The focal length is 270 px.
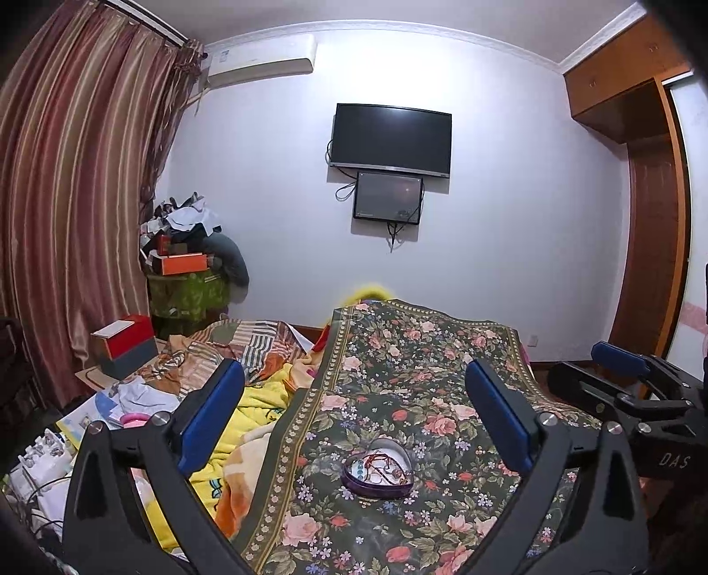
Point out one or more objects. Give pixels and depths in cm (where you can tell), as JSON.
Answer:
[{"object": "wardrobe", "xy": [636, 145]}, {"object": "bed", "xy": [399, 354], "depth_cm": 83.2}, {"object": "yellow blanket", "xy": [258, 400], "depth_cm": 52.8}]

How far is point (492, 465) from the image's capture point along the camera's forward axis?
1.094ft

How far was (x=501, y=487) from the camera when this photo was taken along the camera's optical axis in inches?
11.26

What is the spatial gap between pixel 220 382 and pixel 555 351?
2347 mm

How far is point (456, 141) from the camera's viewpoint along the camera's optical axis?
147.1 cm

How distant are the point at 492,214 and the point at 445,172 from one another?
41.3 cm

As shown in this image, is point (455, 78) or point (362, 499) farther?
point (455, 78)

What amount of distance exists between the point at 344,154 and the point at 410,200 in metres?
0.48

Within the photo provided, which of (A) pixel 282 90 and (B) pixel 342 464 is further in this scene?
(A) pixel 282 90

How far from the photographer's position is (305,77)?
1.46m

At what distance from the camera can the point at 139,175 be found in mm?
1265

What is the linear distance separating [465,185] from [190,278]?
5.690 ft

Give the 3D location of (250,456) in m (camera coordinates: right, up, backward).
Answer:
(-0.171, -0.280, -0.355)

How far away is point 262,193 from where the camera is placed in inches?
65.00

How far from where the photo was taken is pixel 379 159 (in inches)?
58.67

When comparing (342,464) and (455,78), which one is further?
(455,78)

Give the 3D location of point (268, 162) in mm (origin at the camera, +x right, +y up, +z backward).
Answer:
(-575, 815, -1606)

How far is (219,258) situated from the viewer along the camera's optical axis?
1.53m
